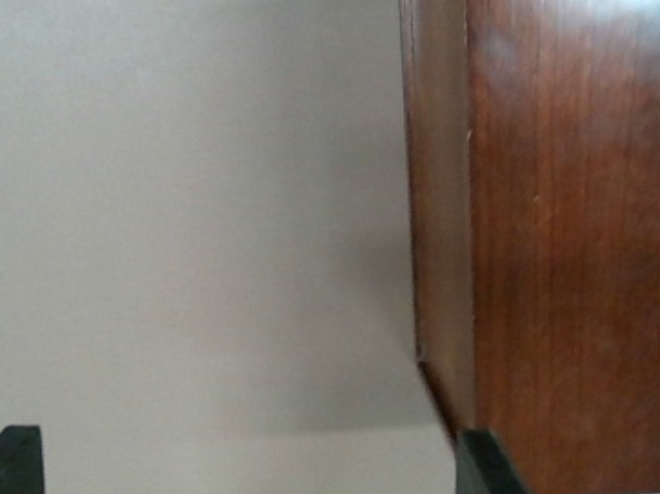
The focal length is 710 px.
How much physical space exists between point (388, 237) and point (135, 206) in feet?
0.717

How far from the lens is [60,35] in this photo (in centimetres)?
55.4

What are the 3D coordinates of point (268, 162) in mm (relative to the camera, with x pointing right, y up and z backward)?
(-53, 72, -592)

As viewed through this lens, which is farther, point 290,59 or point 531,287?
point 290,59

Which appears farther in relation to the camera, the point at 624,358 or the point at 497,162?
the point at 624,358

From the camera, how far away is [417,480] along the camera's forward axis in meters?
0.678

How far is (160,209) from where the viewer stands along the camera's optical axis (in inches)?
23.49

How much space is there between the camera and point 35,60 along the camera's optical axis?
1.832 feet

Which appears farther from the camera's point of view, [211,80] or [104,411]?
[104,411]

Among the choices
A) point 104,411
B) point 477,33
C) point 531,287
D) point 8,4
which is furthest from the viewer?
point 104,411

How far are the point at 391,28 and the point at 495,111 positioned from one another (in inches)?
8.64

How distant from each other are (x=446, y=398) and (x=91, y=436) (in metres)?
0.334

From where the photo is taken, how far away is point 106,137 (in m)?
0.578

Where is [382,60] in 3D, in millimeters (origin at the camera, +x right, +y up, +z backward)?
(43, 154, -575)

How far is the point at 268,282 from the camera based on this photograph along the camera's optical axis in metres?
0.619

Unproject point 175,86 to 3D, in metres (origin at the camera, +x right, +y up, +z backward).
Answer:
(-0.128, 0.133, -0.570)

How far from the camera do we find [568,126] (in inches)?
15.16

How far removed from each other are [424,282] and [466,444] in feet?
1.401

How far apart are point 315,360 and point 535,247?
28.9 centimetres

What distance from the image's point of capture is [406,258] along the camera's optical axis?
62.0cm

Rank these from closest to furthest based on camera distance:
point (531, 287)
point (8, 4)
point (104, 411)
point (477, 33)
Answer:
point (477, 33), point (531, 287), point (8, 4), point (104, 411)

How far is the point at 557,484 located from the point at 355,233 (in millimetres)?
258

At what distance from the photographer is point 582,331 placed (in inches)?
16.38
